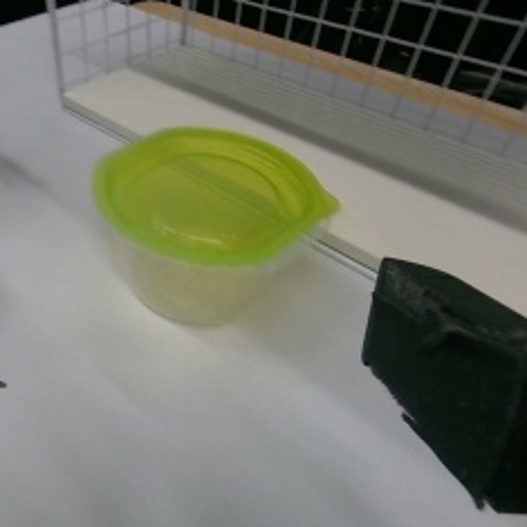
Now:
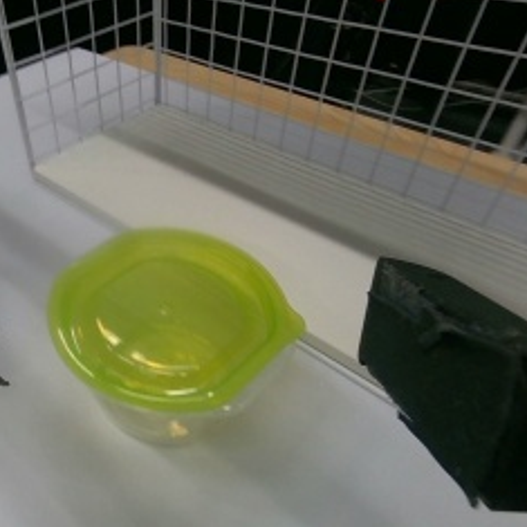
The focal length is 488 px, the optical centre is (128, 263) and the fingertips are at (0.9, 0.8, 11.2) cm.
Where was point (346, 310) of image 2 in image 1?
[368, 219]
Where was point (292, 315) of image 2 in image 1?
[328, 197]
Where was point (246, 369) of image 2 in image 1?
[281, 238]
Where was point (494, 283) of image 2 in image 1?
[511, 202]
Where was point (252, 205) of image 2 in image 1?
[278, 133]
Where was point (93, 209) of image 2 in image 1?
[121, 131]
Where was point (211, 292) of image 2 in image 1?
[245, 183]
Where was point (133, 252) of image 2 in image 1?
[170, 146]
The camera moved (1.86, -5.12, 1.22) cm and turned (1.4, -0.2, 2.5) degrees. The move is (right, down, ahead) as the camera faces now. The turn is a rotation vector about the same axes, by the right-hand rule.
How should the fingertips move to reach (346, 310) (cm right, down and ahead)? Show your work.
In image 1: (368, 219)
Lens distortion: small
Corrected for the turn = (368, 219) rotated by (-1.4, 0.2, -2.5) degrees = (368, 220)
Disparity in y = 220 - 310 = -90 px
Pixels from centre = 220 - 263 = -43 px
Depth = (focal length * move down - pixels from centre * move ahead) / disparity = (488 * (-5.12) - (-43) * 1.22) / (-90) = (-2498.56 - (-52.46)) / (-90) = -2446.1 / (-90) = 27.2 cm
Right of the camera = (x - centre x) * depth / focal length = (346 - 128) * 27.2 / 488 = 12.2 cm
Down from the camera = (y - centre y) * depth / focal length = (310 - 263) * 27.2 / 488 = 2.6 cm
Offset = (right, down, depth) - fingertips = (12.2, 2.6, 27.2) - (0.9, 0.8, 11.2) = (11.3, 1.8, 16.0) cm
Between the fingers? no
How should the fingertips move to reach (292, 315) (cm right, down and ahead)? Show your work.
In image 1: (328, 197)
Lens distortion: small
Corrected for the turn = (328, 197) rotated by (-1.4, 0.2, -2.5) degrees = (327, 200)
Disparity in y = 200 - 315 = -115 px
Pixels from centre = 200 - 263 = -63 px
Depth = (focal length * move down - pixels from centre * move ahead) / disparity = (488 * (-5.12) - (-63) * 1.22) / (-115) = (-2498.56 - (-76.86)) / (-115) = -2421.7 / (-115) = 21.1 cm
Right of the camera = (x - centre x) * depth / focal length = (292 - 128) * 21.1 / 488 = 7.1 cm
Down from the camera = (y - centre y) * depth / focal length = (315 - 263) * 21.1 / 488 = 2.2 cm
Offset = (right, down, depth) - fingertips = (7.1, 2.2, 21.1) - (0.9, 0.8, 11.2) = (6.2, 1.4, 9.9) cm
Between the fingers? no
